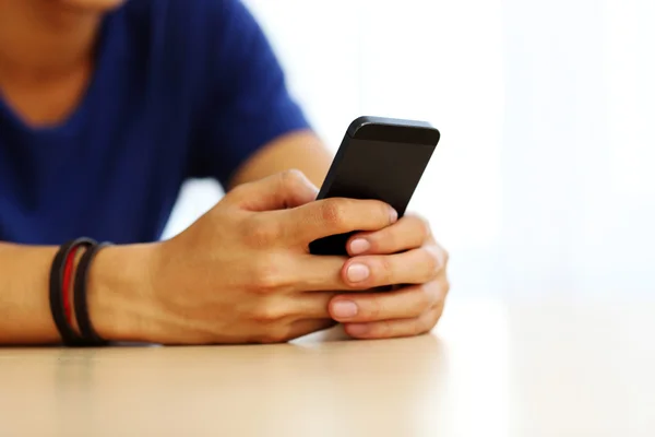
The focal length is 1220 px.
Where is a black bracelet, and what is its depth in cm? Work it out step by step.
Location: (59, 292)
Edge pixels: (63, 343), (67, 243)
Size in the image = √((67 - 63)² + (343 - 243)²) = 100 px
True size ≈ 6.5 cm
Distance = focal length × true size / size in the image = 1220 × 6.5 / 100 = 79.3 cm
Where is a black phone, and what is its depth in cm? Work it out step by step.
Location: (377, 167)
Edge pixels: (309, 250), (418, 121)
Size in the image = √((418 - 309)² + (250 - 121)²) = 169 px
True size ≈ 10.6 cm
Distance = focal length × true size / size in the image = 1220 × 10.6 / 169 = 76.5 cm
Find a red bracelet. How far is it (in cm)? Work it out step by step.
Location: (68, 284)
Edge pixels: (69, 325), (71, 250)
Size in the image = √((71 - 69)² + (325 - 250)²) = 75 px
True size ≈ 4.9 cm
Distance = focal length × true size / size in the image = 1220 × 4.9 / 75 = 79.7 cm
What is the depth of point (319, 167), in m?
1.03
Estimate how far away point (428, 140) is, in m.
0.77
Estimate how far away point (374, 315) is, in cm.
80.4
